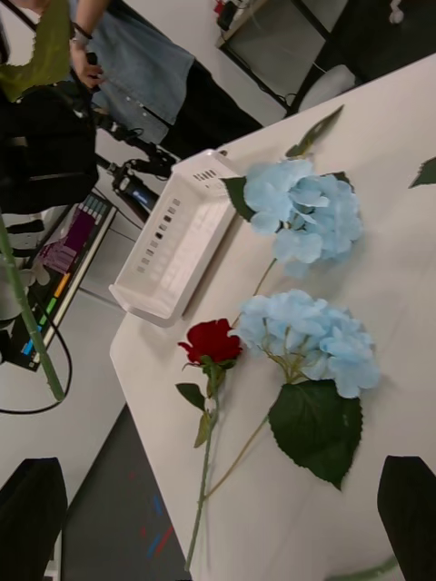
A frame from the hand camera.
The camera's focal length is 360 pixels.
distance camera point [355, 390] 1.0 ft
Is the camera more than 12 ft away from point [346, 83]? no
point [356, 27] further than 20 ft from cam no
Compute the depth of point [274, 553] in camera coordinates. 1.1 ft
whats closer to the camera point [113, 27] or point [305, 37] point [113, 27]
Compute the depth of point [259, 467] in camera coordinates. 1.3 ft
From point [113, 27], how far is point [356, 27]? 6.0 ft
